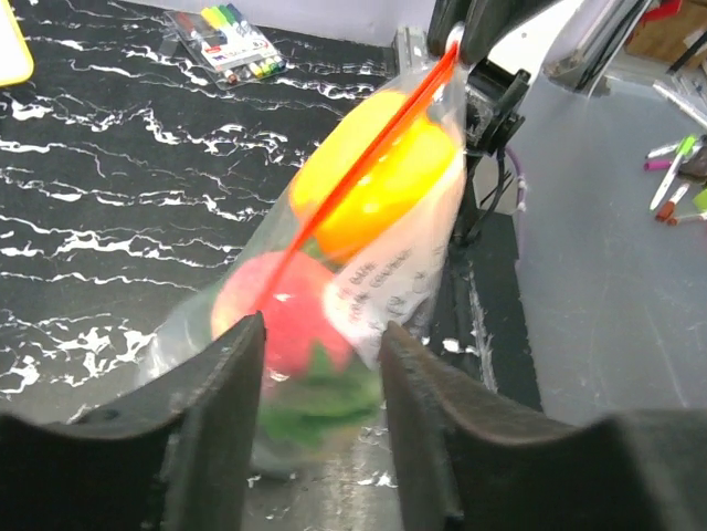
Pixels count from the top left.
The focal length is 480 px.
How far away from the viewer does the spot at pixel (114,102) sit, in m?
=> About 0.532m
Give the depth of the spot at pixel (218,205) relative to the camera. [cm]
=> About 49.0cm
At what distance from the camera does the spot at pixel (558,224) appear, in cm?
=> About 59.4cm
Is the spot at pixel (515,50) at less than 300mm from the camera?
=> No
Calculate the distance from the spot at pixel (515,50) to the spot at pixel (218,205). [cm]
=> About 32.7cm
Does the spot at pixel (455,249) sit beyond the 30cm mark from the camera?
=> Yes
